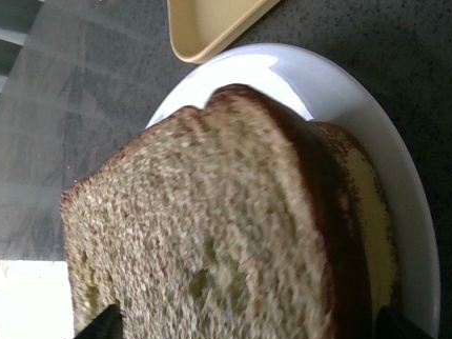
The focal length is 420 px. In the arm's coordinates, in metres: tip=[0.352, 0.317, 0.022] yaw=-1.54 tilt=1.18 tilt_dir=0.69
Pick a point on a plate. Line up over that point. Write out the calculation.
Plate: pixel (298, 77)
Going straight down, the gripper lands at: (257, 318)
Gap right in the image ≈ -0.012 m (measured parallel to the ground, though from here the point appears right of the landing spot)
Gap up in the image ≈ 0.091 m
Image right, in the arm's axes = (cos(yaw), sin(yaw)) = (cos(-1.54), sin(-1.54)) = (0.031, -1.000)
Image up, in the arm's axes = (-sin(yaw), cos(yaw)) = (1.000, 0.031)
Move = gap right * image right + gap up * image up = -0.012 * (0.031, -1.000) + 0.091 * (1.000, 0.031) = (0.091, 0.015) m
New position = tip + move = (0.352, 0.317) + (0.091, 0.015) = (0.443, 0.332) m
Length of the move = sqrt(0.091^2 + 0.015^2) = 0.092 m
Lined up before moving (within 0.02 m)? 0.092 >= 0.02, so no
